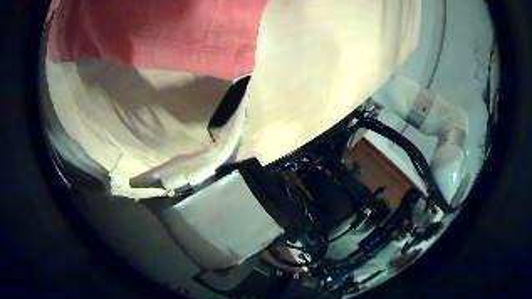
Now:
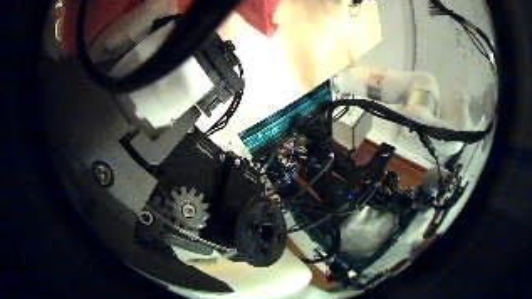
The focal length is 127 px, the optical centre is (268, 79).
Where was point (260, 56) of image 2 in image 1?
[315, 52]
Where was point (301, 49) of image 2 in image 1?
[371, 47]
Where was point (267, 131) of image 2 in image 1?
hidden
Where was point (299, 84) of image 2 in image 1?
[350, 104]
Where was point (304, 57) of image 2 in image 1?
[369, 62]
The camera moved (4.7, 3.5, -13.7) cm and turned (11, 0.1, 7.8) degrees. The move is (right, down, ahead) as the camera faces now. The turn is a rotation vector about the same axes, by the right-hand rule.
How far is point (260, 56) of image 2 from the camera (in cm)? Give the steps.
In image 1: (315, 52)
Lens distortion: small
With the camera's turn undone = (315, 52) rotated by (-11, -0.1, -7.8) degrees = (311, 71)
Disparity in x = 311 − 260 = 51 px
Pixels from centre = 311 − 268 = 43 px
Depth = (focal length × move right − pixels from centre × move ahead) / disparity = (127 × 4.7 − 43 × (-13.7)) / 51 = (596.9 − (-589.1)) / 51 = 1186 / 51 = 23.3 cm
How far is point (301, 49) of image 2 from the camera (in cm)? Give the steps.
In image 1: (371, 47)
Lens distortion: too large to triangulate
Estimated depth ≈ 26.5 cm
